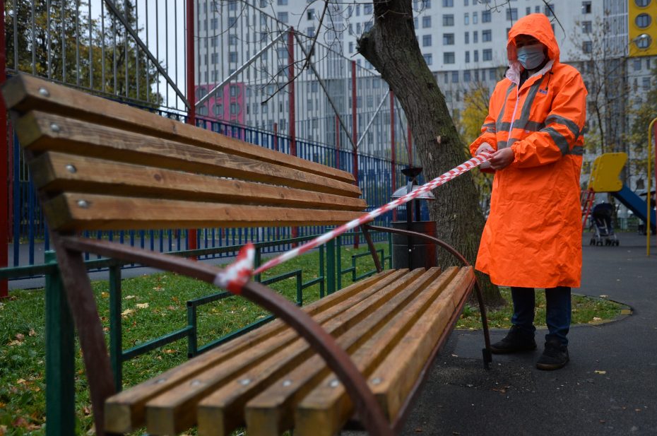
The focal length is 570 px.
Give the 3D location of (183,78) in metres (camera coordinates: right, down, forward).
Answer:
(-1.76, -1.69, 6.87)

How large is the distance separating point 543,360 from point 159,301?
11.9 feet

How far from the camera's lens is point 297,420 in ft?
3.71

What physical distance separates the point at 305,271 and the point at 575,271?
5.04 m

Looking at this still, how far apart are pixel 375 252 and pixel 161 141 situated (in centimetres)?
238

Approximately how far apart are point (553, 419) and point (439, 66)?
71.1 metres

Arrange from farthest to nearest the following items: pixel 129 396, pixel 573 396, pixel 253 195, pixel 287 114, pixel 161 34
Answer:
pixel 287 114 → pixel 161 34 → pixel 573 396 → pixel 253 195 → pixel 129 396

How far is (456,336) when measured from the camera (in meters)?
4.37

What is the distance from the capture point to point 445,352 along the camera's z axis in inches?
154

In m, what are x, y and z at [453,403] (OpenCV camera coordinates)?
(0.64, 0.95, 2.90)

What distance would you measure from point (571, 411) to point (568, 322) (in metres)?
0.80

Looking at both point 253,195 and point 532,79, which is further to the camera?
point 532,79

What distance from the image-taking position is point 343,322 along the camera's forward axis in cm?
187

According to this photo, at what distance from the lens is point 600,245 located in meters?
15.2

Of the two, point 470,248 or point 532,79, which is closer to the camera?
point 532,79

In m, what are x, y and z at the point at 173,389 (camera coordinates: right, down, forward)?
(-0.35, 0.39, 1.30)

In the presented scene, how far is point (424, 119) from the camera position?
5.62m

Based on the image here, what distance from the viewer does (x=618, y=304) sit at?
225 inches

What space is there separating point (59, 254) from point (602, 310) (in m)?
5.18

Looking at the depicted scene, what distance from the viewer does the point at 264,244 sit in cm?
288

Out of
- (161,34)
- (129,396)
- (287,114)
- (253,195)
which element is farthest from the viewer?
(287,114)

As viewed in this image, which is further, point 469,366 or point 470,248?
point 470,248

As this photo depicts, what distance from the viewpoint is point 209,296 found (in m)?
2.47
